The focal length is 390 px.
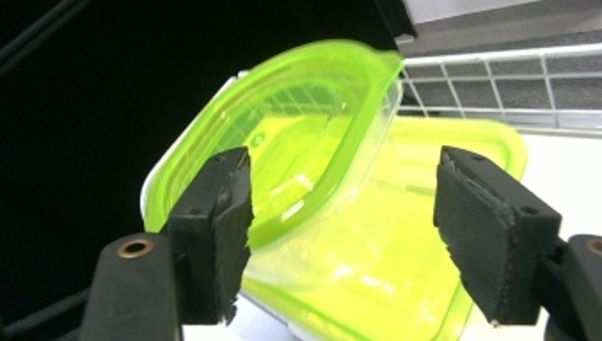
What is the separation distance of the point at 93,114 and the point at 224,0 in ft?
1.83

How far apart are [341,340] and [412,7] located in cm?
189.4

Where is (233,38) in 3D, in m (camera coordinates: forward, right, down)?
(1.332, -0.234, -0.462)

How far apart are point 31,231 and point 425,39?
1.70 metres

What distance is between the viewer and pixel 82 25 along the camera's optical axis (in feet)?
3.35

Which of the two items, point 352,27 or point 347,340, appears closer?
point 347,340

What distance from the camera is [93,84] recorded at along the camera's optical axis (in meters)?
1.07

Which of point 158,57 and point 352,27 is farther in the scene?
point 352,27

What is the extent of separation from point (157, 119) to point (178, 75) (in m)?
0.16

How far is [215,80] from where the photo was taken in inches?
51.97

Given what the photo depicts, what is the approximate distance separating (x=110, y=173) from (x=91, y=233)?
0.19 m

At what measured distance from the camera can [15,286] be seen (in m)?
1.07

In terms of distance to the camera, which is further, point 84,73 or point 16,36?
point 84,73

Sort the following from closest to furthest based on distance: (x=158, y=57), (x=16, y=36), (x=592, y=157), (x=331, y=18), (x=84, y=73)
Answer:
1. (x=592, y=157)
2. (x=16, y=36)
3. (x=84, y=73)
4. (x=158, y=57)
5. (x=331, y=18)

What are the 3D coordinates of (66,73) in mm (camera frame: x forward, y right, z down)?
(1025, -621, -257)

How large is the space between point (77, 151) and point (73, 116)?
10.1cm

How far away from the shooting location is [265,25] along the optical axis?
140.4cm

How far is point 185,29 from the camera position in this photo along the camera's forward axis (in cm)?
121.2

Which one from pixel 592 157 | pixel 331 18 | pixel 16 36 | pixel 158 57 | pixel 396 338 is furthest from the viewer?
pixel 331 18

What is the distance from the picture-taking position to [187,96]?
1.27m

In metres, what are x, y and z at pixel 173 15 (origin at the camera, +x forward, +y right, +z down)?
(1.175, -0.393, -0.479)

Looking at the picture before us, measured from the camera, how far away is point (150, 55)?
3.799ft

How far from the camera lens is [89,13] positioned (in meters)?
1.02
